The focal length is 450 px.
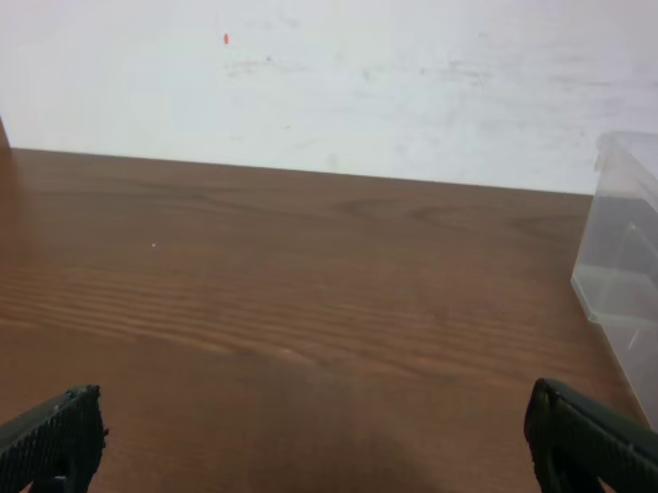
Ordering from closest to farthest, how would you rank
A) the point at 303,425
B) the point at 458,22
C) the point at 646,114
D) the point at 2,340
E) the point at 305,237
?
the point at 303,425, the point at 2,340, the point at 305,237, the point at 458,22, the point at 646,114

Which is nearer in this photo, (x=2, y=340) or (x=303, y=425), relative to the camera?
(x=303, y=425)

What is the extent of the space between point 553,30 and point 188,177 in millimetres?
472

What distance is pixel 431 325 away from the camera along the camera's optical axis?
369 mm

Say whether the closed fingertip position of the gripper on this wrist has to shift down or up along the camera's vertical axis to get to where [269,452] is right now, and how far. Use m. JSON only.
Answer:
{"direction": "down", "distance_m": 0.089}

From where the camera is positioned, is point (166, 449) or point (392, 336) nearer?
point (166, 449)

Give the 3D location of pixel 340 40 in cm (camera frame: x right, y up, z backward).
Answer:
(1.3, 24.4, -52.7)

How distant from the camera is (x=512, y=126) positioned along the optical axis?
56.8 cm

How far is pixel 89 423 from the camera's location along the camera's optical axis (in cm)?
8.8

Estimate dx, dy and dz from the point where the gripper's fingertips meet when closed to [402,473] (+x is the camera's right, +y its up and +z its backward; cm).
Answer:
(4.8, -9.8, -16.4)

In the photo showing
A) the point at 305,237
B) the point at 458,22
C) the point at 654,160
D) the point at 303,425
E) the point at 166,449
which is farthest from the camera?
the point at 458,22

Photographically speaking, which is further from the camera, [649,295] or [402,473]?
[649,295]

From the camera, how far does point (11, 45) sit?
0.556 metres

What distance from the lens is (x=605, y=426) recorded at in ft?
0.243

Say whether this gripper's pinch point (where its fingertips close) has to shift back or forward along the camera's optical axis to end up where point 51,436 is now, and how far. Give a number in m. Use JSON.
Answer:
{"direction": "back", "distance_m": 0.020}

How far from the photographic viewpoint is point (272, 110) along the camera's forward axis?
22.78 inches

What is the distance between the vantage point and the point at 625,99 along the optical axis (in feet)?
1.780

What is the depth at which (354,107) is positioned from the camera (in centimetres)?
56.9

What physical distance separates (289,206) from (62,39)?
36.5 centimetres

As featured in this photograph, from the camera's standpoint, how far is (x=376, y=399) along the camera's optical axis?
30.1cm

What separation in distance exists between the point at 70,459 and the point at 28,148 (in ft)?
2.337

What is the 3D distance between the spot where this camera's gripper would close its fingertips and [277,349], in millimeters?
245

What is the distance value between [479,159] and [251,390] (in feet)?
1.441

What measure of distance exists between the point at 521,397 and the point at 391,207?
0.934 feet

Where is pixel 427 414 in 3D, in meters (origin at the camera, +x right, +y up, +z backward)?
(0.064, -0.110, -0.294)

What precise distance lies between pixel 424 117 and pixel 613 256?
297mm

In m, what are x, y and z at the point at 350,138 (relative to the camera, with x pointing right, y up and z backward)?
(0.027, 0.142, -0.592)
